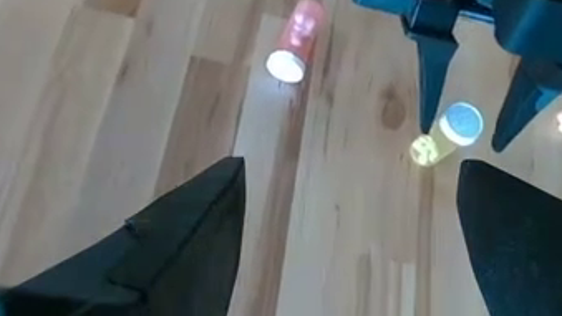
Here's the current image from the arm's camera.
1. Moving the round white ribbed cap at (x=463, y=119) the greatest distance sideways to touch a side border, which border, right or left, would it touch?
Left.
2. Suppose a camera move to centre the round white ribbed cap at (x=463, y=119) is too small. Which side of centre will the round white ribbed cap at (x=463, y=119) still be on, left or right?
Right.
